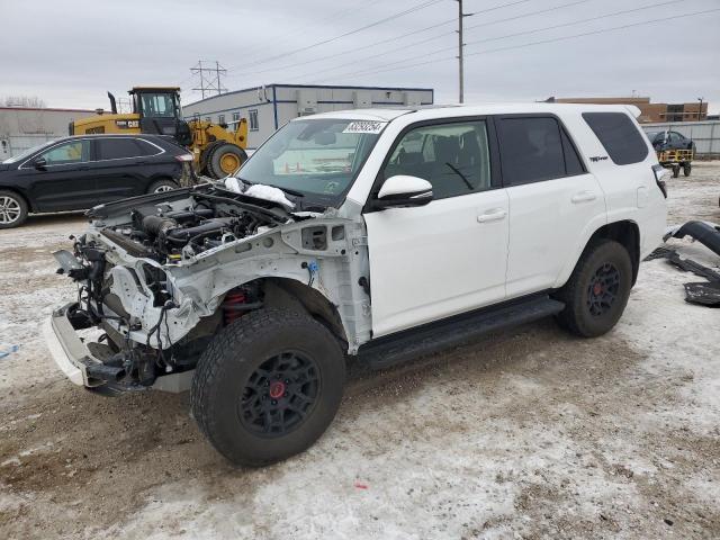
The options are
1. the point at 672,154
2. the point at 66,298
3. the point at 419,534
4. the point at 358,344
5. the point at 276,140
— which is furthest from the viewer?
the point at 672,154

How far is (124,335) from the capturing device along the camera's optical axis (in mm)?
3154

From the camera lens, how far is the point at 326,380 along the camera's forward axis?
327 cm

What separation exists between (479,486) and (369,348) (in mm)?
1078

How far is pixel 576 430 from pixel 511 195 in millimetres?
1615

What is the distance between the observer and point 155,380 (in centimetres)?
307

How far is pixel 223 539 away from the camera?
263cm

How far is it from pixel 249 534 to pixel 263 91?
4044cm

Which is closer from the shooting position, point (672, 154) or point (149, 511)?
point (149, 511)

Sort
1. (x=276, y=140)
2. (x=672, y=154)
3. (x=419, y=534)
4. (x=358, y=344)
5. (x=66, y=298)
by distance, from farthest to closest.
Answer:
(x=672, y=154) > (x=66, y=298) > (x=276, y=140) > (x=358, y=344) > (x=419, y=534)

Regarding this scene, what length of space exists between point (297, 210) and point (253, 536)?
5.78 ft

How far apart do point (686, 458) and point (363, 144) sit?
2645mm

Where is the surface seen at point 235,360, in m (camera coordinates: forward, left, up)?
(2.88, 0.63, -0.46)

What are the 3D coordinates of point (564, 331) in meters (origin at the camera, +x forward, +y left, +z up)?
(5.01, -1.81, -0.54)

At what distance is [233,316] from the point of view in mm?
3287

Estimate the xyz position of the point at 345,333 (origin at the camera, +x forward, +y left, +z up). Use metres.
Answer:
(3.41, 0.08, -0.38)

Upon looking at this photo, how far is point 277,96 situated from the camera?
3928cm

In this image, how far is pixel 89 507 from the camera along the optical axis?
2.88 metres

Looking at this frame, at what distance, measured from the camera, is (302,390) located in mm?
3244

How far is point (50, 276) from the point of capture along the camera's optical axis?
714 centimetres

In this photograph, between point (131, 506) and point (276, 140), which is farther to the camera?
point (276, 140)

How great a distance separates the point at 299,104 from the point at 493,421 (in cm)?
3872

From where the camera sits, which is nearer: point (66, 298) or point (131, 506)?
point (131, 506)
